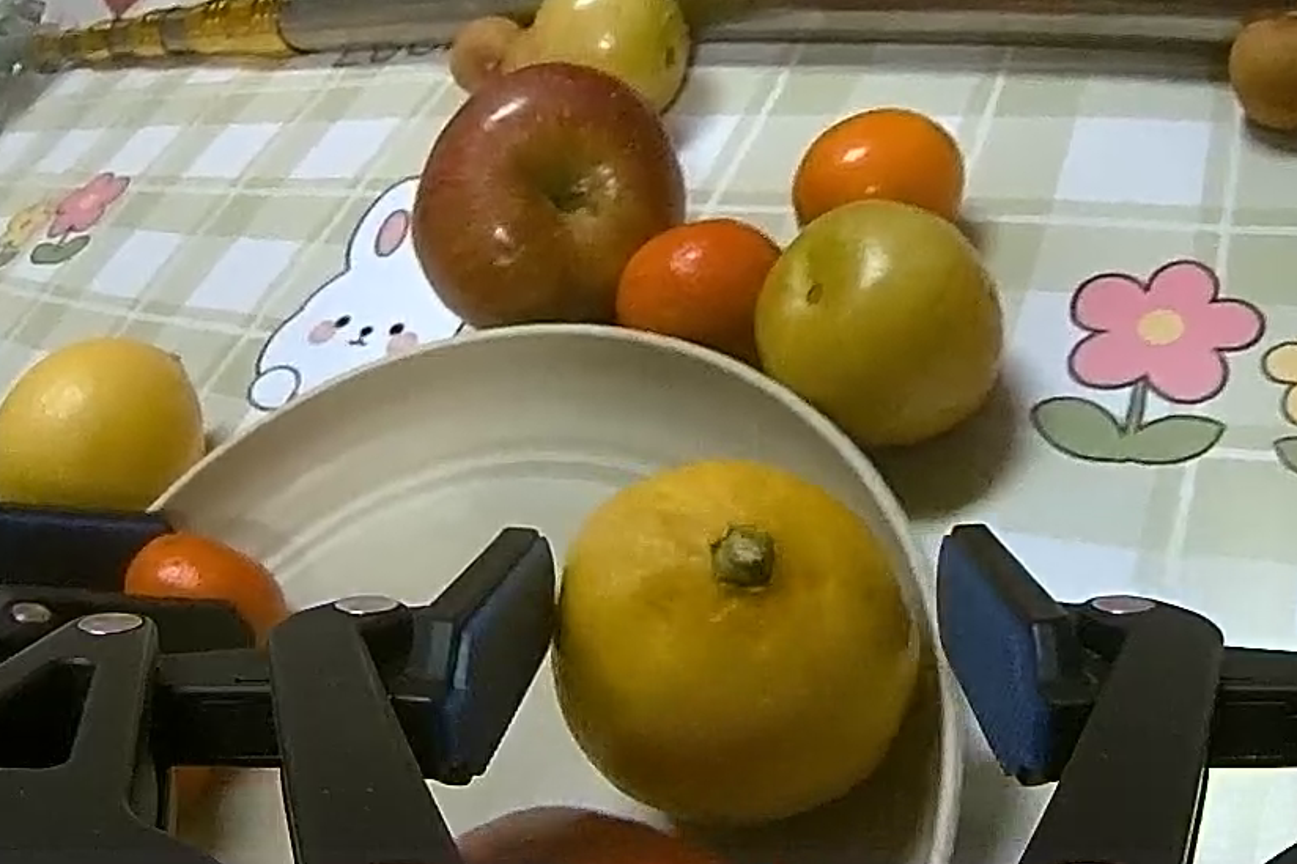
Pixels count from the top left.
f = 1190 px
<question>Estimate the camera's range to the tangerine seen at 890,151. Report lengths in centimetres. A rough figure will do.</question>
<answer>26</answer>
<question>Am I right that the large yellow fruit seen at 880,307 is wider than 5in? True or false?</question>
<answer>False</answer>
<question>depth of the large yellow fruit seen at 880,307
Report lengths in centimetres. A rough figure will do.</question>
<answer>22</answer>
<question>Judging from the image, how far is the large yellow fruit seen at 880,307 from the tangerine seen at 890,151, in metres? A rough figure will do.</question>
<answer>0.06</answer>
